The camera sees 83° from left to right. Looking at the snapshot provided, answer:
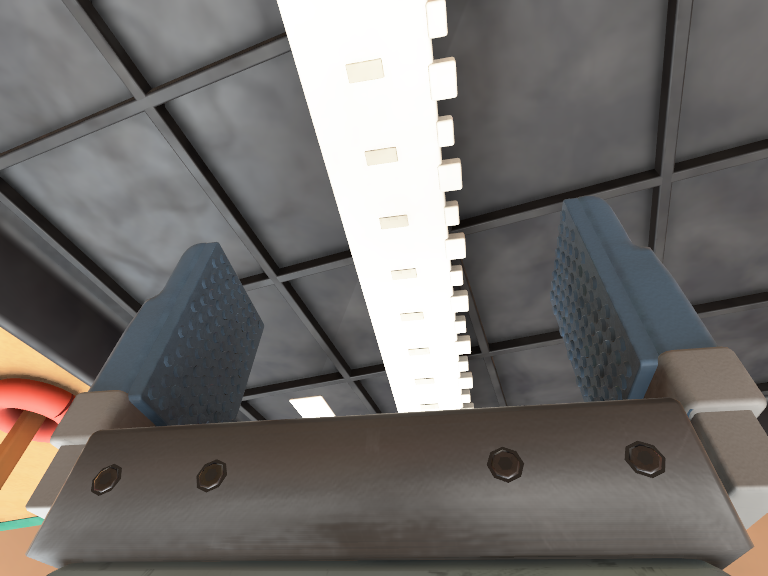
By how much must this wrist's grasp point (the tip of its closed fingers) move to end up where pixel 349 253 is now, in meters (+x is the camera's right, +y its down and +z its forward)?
(-0.023, -0.015, 0.126)

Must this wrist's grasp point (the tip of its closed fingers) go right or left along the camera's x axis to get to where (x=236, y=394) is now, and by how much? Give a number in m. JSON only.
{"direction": "left", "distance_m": 0.045}

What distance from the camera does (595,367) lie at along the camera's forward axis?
0.324ft

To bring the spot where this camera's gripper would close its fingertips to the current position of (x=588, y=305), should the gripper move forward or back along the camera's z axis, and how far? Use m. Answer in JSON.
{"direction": "back", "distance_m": 0.033}

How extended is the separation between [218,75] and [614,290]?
6.98 inches

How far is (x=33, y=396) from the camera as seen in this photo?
0.38 m

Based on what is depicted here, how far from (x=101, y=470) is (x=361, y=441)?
4.2 cm

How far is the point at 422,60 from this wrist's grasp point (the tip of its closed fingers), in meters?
0.07

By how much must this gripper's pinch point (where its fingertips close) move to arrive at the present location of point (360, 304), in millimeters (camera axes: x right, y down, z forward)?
(-18, 16, 166)

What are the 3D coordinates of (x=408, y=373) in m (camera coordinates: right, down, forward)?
(0.015, 0.052, 0.265)

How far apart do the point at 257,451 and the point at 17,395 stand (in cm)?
43.4

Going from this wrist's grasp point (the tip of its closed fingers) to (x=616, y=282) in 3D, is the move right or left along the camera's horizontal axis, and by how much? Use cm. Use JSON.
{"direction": "right", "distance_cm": 4.5}

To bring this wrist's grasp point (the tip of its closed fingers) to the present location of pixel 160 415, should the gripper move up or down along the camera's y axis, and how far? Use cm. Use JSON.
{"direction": "down", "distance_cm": 3.3}

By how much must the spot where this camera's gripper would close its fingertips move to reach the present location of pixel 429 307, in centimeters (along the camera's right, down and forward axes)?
(2.1, 1.5, 9.1)

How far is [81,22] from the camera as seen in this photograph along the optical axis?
0.563 feet

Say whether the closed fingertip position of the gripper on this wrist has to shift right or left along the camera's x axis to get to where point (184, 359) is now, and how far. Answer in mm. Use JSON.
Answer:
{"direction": "left", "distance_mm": 50}

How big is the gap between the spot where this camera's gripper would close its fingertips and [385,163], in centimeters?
5.5

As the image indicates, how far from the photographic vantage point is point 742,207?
23.4 centimetres

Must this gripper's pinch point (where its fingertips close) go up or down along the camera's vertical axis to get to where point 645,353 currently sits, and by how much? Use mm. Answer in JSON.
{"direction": "down", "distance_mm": 17}

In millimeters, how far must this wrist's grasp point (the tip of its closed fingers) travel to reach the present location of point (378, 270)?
74
